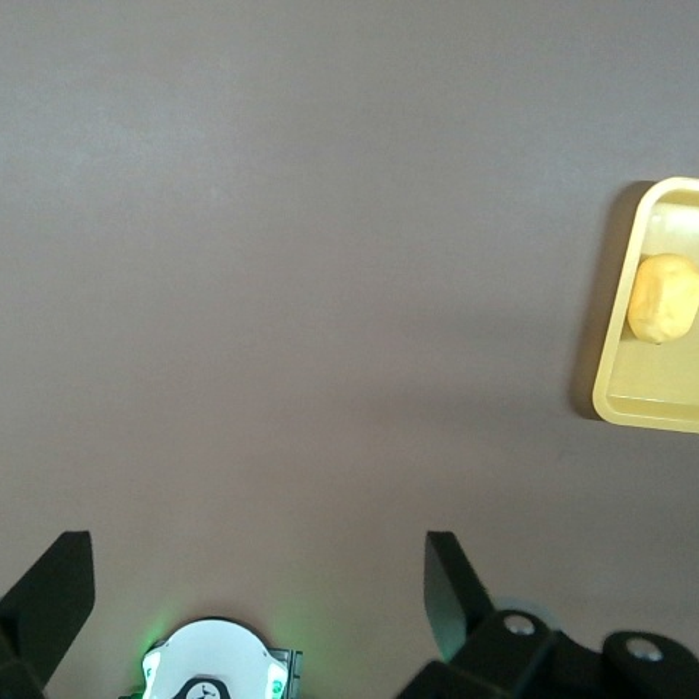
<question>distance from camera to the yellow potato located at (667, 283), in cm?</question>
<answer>Close to 56.3 cm.</answer>
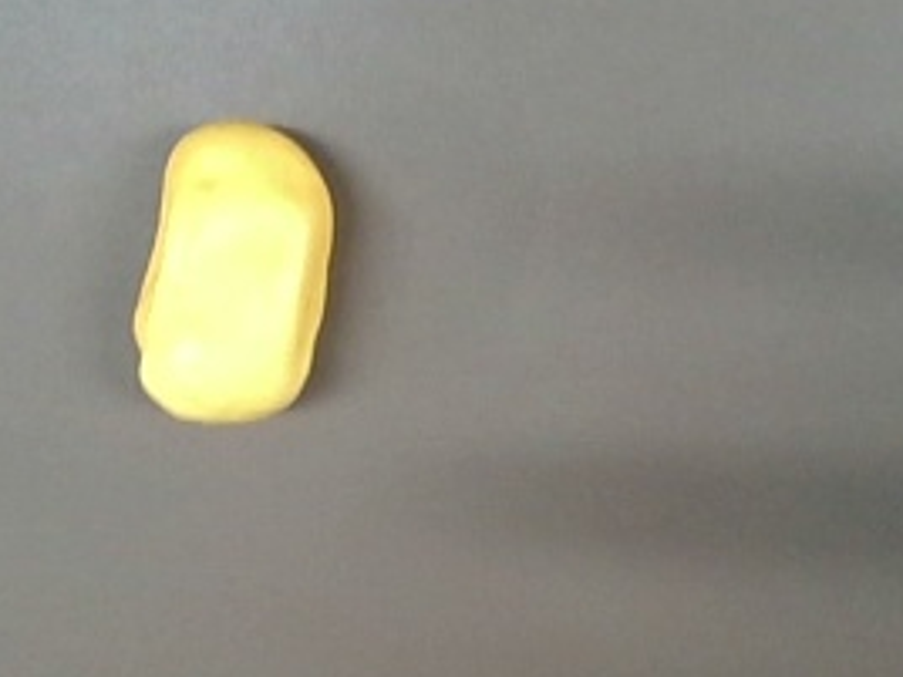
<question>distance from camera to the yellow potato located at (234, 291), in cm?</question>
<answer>Close to 38.1 cm.</answer>
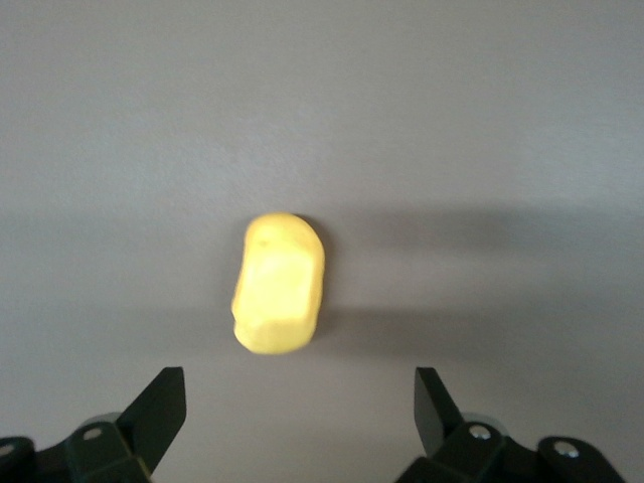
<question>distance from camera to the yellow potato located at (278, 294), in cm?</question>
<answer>Close to 22.4 cm.</answer>
